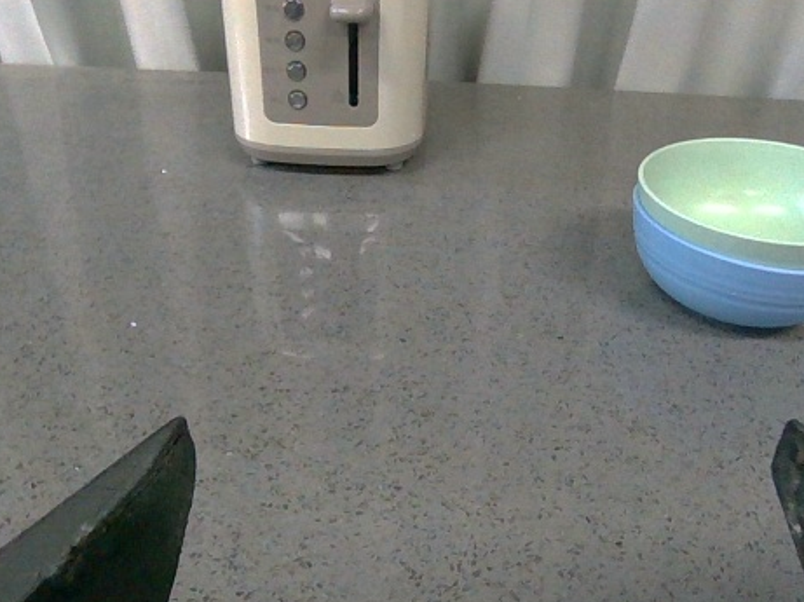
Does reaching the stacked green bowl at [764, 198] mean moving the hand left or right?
right

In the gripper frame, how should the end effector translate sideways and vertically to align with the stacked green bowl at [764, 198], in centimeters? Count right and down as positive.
[21.6, 9.6]

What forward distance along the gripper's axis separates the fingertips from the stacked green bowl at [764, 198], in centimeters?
33.7

